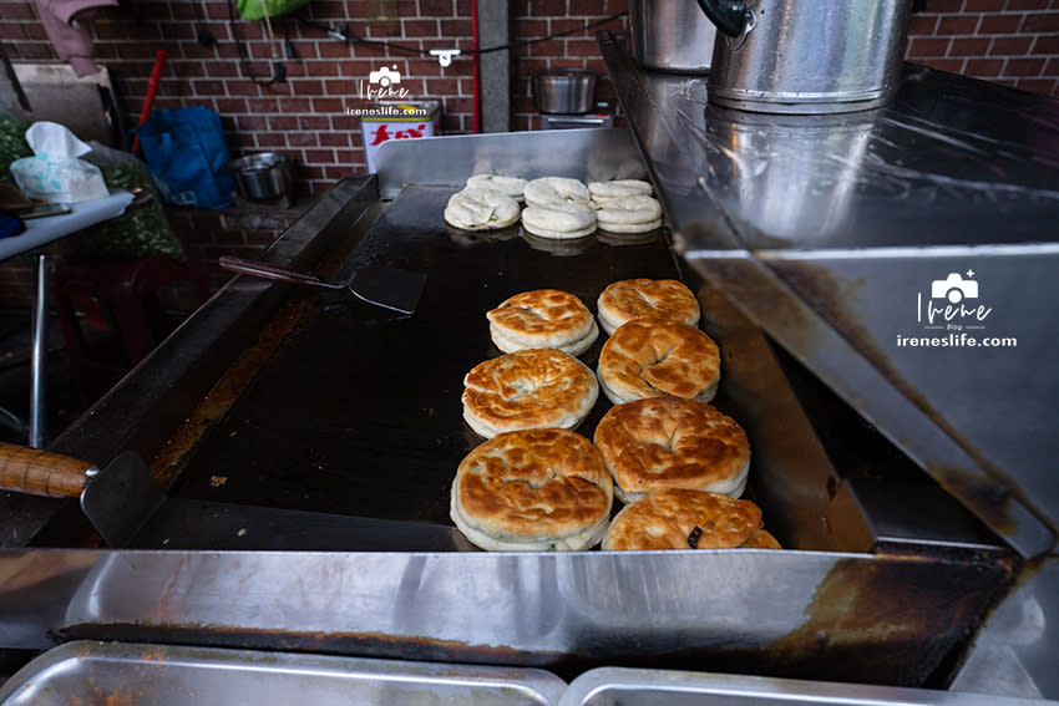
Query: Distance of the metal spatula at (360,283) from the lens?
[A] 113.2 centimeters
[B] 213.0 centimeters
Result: A
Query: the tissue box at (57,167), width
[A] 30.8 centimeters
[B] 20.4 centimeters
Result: B
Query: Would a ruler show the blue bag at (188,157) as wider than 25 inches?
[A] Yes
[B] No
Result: B
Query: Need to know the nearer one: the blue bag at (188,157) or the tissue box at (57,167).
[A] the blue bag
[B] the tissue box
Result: B
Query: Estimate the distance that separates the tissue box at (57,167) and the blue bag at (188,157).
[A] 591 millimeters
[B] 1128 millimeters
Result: A
